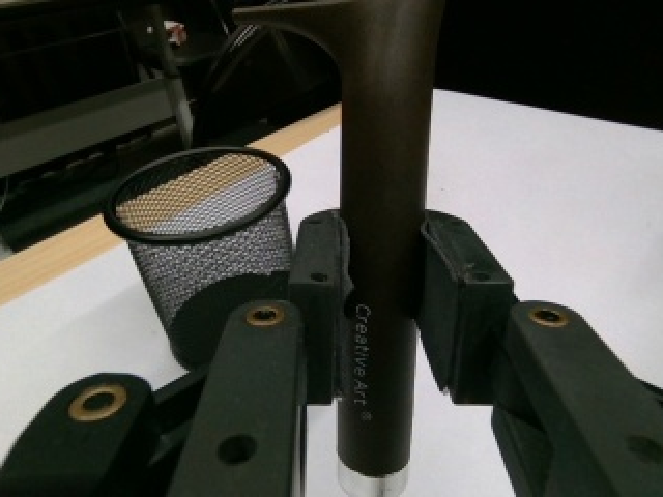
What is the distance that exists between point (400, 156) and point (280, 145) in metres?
0.440

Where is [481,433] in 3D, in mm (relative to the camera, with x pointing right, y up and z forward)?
(72, -89, 211)

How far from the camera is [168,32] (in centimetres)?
189.2

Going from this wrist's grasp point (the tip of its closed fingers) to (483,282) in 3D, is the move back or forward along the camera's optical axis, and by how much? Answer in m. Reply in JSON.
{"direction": "back", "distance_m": 0.036}

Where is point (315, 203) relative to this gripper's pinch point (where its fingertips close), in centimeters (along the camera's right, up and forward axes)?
(-2.7, 4.0, 27.5)

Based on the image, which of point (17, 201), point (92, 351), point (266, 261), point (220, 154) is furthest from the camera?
point (17, 201)

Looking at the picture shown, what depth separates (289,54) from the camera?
621 millimetres

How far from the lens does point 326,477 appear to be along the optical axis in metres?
0.202

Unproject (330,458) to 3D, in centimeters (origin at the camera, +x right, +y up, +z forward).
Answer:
(0.0, -9.8, 20.9)

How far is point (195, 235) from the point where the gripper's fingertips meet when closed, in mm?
106

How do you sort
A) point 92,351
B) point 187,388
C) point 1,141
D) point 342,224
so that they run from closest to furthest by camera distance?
point 187,388 → point 342,224 → point 92,351 → point 1,141

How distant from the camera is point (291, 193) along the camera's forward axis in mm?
402

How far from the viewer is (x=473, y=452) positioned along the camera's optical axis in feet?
0.671

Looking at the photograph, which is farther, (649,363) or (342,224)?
(649,363)

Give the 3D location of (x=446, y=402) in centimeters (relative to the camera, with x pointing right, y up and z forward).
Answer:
(5.9, -7.9, 22.6)

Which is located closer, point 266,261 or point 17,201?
point 266,261

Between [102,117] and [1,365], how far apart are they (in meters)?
1.486

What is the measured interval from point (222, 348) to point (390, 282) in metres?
0.043

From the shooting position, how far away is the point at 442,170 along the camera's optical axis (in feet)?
1.374

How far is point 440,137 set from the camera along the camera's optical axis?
478 millimetres

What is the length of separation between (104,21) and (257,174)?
1720mm

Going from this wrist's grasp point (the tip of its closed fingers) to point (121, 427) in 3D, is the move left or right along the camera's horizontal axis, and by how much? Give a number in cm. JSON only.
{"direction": "left", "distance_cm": 4.1}

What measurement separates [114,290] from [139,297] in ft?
0.071

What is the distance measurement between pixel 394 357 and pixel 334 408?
14.2cm

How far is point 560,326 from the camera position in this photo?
0.069 m

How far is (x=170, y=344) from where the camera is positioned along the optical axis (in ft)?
0.854
